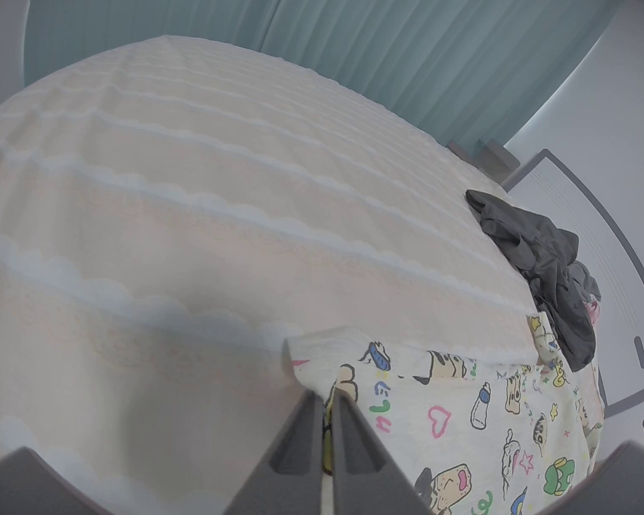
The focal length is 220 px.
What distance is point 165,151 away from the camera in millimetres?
141

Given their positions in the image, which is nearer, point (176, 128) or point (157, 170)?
point (157, 170)

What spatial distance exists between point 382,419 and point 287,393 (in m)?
0.048

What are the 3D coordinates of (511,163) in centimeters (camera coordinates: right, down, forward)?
(130.3, -67.9, 115.7)

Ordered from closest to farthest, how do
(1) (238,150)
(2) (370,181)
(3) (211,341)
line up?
1. (3) (211,341)
2. (1) (238,150)
3. (2) (370,181)

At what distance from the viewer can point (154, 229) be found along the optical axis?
10.3 cm

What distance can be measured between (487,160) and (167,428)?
1.910 meters

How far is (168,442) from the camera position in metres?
0.053

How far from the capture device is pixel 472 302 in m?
0.201

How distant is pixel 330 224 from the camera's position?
0.553ft

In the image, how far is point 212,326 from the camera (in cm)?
8.9

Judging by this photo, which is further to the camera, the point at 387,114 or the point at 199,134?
the point at 387,114

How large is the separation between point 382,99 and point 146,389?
55.79 inches

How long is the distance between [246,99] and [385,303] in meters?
0.322

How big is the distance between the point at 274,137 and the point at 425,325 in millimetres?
232

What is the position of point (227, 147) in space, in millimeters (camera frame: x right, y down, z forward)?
(-82, -98, 175)

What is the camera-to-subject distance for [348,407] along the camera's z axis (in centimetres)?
7.0

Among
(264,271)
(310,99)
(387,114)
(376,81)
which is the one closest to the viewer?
(264,271)

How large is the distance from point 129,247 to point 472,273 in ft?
1.075

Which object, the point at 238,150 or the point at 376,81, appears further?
the point at 376,81

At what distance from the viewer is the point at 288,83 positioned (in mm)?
422

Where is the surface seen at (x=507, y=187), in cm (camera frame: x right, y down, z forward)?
(125.1, -50.0, 117.8)

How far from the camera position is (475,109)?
108.3cm
